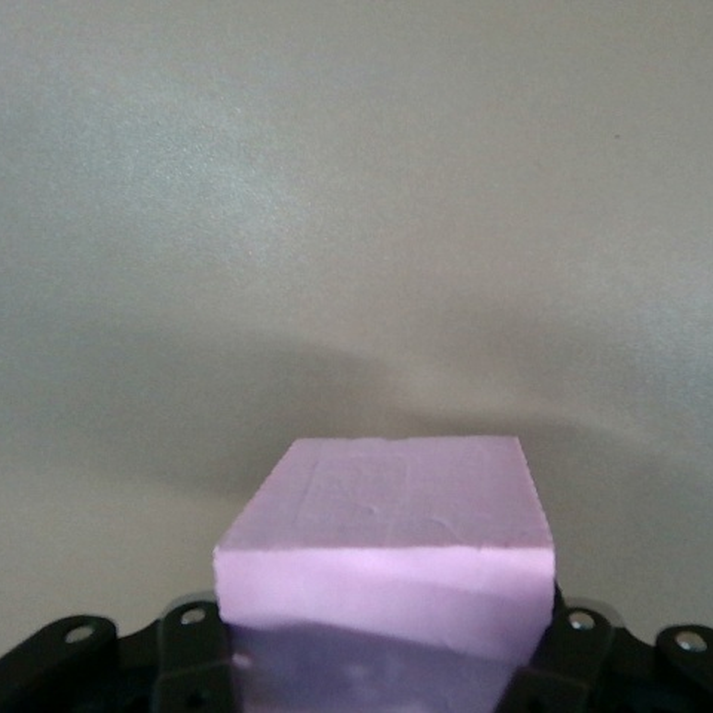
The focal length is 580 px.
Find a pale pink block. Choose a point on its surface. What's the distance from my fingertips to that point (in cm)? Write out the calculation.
Where the fingertips would meet: at (402, 580), depth: about 16.4 cm
Pale pink block: at (415, 541), depth: about 11.0 cm
Forward = object depth - fingertip depth = 11.0 - 16.4 = -5.4 cm
Right of the fingertips: about 0.6 cm
Down from the fingertips: about -2.8 cm
Distance = sqrt(forward^2 + right^2 + down^2) = sqrt((-5.4)^2 + 0.6^2 + (-2.8)^2) = 6.1 cm
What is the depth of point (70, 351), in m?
0.233
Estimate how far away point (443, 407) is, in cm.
23.7
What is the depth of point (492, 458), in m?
0.155
